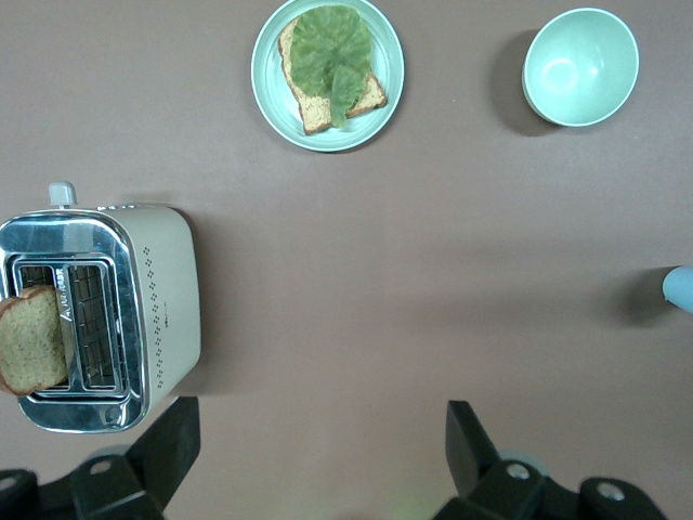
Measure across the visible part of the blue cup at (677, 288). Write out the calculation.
Actual size ≈ 5.4 cm
Opposite edges: (677, 268), (677, 306)
Size in pixels = 306 - 268 = 38 px
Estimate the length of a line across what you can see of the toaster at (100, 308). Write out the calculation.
Actual size ≈ 25.4 cm
Opposite edges: (100, 207), (100, 432)
Size in pixels = 432 - 207 = 225 px
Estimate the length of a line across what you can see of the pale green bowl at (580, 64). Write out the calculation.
Actual size ≈ 13.5 cm
Opposite edges: (528, 50), (634, 85)
Size in pixels = √((634 - 528)² + (85 - 50)²) = 112 px
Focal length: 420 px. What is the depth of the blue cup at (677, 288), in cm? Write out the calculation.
Depth = focal length × actual size / size in pixels = 420 × 5.4 / 38 = 59.7 cm
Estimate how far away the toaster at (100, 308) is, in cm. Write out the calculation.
Depth = focal length × actual size / size in pixels = 420 × 25.4 / 225 = 47.4 cm
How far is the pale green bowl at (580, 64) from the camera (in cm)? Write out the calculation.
Depth = focal length × actual size / size in pixels = 420 × 13.5 / 112 = 50.6 cm
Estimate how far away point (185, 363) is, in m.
0.572
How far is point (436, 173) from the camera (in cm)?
58.1
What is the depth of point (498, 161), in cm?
57.6
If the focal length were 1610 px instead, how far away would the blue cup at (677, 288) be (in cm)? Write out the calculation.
Depth = focal length × actual size / size in pixels = 1610 × 5.4 / 38 = 228.8 cm
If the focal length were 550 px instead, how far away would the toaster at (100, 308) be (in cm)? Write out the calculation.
Depth = focal length × actual size / size in pixels = 550 × 25.4 / 225 = 62.1 cm
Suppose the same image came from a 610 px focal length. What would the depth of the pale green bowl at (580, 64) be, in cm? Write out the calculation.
Depth = focal length × actual size / size in pixels = 610 × 13.5 / 112 = 73.5 cm
